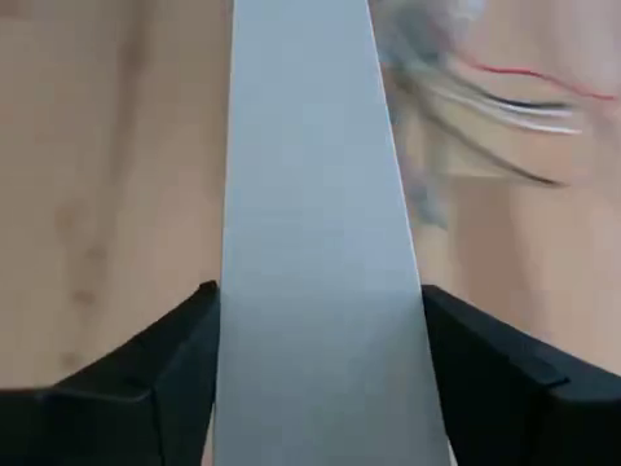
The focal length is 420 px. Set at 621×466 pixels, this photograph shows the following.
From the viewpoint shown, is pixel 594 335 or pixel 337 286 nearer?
pixel 337 286

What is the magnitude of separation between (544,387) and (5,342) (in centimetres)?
19.4

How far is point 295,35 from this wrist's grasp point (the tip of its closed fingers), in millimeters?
81

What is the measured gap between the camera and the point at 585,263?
235mm

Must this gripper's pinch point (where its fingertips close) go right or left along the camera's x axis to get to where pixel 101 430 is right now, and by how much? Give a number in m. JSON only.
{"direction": "left", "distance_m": 0.025}

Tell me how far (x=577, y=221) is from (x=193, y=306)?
234mm

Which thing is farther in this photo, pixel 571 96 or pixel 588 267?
pixel 571 96

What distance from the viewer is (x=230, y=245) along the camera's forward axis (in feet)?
0.313

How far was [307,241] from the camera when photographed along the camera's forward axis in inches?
3.79

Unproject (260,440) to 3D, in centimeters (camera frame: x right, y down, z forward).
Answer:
(-1.0, 3.9, 7.8)

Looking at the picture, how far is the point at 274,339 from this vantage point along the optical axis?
0.284 feet

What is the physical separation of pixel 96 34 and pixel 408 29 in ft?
0.609

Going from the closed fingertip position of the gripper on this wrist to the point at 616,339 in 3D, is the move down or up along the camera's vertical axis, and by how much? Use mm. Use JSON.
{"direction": "down", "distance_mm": 36}

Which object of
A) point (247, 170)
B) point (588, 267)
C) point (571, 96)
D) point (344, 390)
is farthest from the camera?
point (571, 96)

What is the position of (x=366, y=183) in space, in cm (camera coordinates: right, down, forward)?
(1.4, -1.2, 10.5)

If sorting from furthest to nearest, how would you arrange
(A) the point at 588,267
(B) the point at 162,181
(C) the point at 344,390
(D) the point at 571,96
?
(D) the point at 571,96 → (A) the point at 588,267 → (B) the point at 162,181 → (C) the point at 344,390

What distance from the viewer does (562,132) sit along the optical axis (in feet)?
0.866

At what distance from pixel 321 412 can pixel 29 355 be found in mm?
148

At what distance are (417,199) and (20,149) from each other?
20.2cm

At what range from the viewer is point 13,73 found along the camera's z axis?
0.207 meters

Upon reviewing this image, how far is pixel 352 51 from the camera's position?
126 mm

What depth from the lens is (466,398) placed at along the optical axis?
82mm

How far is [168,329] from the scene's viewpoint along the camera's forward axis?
76mm

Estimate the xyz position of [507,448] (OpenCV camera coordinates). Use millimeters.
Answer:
(32, 35, 70)

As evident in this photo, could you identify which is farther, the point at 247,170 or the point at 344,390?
the point at 247,170

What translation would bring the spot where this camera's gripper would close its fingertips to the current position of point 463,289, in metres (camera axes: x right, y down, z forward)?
(0.074, 0.009, 0.106)
